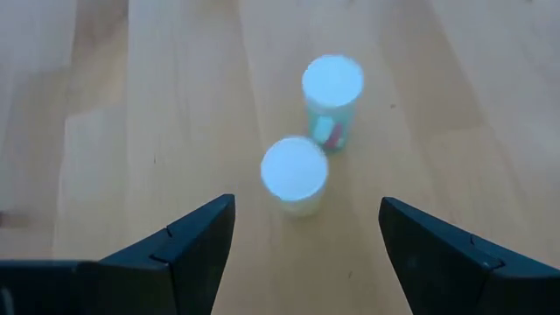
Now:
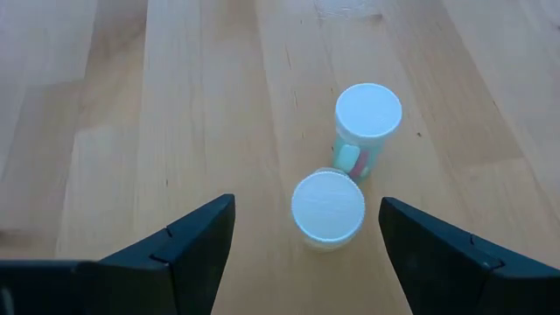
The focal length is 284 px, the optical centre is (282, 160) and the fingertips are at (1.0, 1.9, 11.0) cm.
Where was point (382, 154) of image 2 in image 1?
[354, 124]
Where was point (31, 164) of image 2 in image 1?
[26, 149]
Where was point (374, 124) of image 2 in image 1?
[338, 93]
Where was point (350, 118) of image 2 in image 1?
[316, 89]
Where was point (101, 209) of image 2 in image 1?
[95, 191]
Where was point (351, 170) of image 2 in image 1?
[325, 141]
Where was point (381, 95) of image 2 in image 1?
[343, 66]
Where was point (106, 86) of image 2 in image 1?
[93, 71]
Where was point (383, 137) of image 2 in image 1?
[348, 105]
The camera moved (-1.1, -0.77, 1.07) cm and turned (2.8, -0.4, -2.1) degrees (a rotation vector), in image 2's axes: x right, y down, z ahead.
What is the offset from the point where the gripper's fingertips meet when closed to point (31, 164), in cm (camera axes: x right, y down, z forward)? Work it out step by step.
Same point in image 1: (26, 149)
Lens distortion: small, but there's too little parallax to triangulate reliably
Depth by eye ~ 19.6 cm
Right of the camera ~ -17.5 cm
Down from the camera ~ 0.3 cm
From the fingertips = (right, down, depth) - fingertips = (-17.5, 0.3, 19.6) - (1.0, 1.9, 11.0) = (-18.5, -1.6, 8.6) cm
Between the fingers? no
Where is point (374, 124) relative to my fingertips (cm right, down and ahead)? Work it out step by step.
Same point in image 1: (338, 93)
Lens distortion: small
Corrected for the turn = (338, 93) rotated by (-2.8, 0.4, 2.1) degrees = (342, 110)
Parallax in x = 342 - 374 = -32 px
Pixels from centre = 342 - 282 = 60 px
Depth = (focal length * move right - pixels from centre * move ahead) / parallax = (284 * (-1.1) - 60 * 1.07) / (-32) = (-312.4 - 64.2) / (-32) = -376.6 / (-32) = 11.8 cm
Right of the camera = (x - centre x) * depth / focal length = (374 - 282) * 11.8 / 284 = 3.8 cm
Down from the camera = (y - centre y) * depth / focal length = (124 - 160) * 11.8 / 284 = -1.5 cm
From the fingertips = (right, down, depth) - fingertips = (3.8, -1.5, 11.8) - (1.0, 1.9, 11.0) = (2.8, -3.4, 0.8) cm
Between the fingers? no
